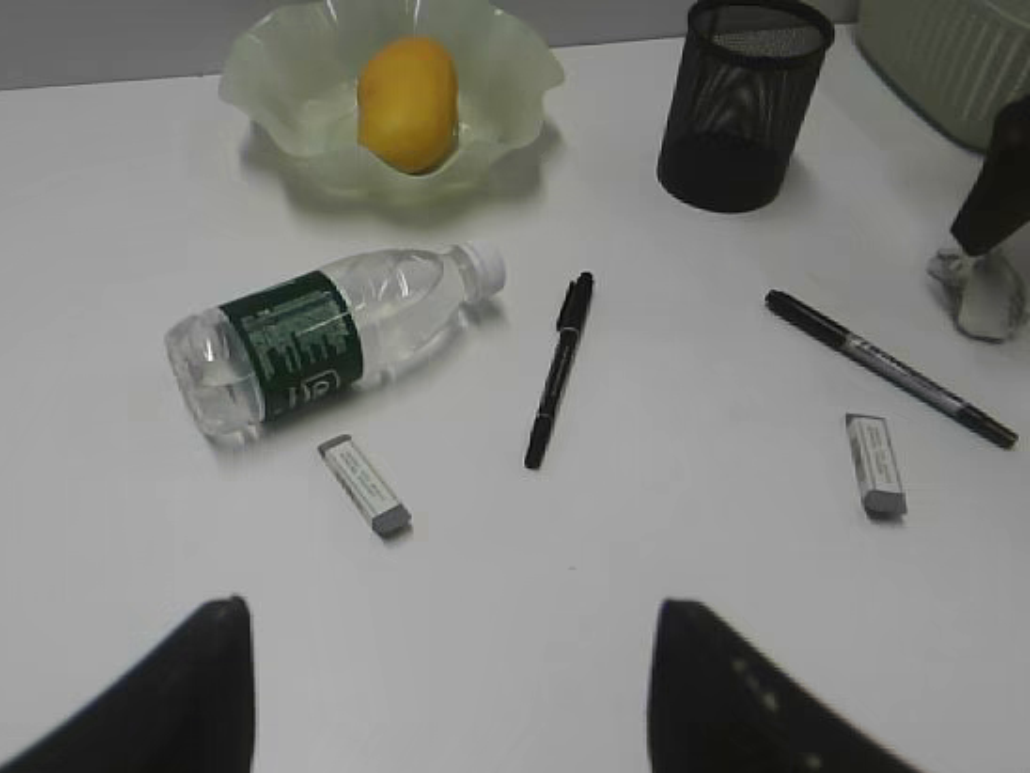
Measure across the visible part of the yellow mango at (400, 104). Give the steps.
Real span ≈ 6.0 cm
Edge pixels: (358, 104), (455, 104)
Span in pixels = 455 - 358 = 97 px
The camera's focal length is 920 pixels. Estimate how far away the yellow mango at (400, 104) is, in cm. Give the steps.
Distance = focal length × real span / span in pixels = 920 × 6.0 / 97 = 56.9 cm
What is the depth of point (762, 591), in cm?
39.7
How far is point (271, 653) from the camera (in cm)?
37.5
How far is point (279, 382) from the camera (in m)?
0.42
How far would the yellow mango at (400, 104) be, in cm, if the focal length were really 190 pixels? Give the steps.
Distance = focal length × real span / span in pixels = 190 × 6.0 / 97 = 11.8 cm
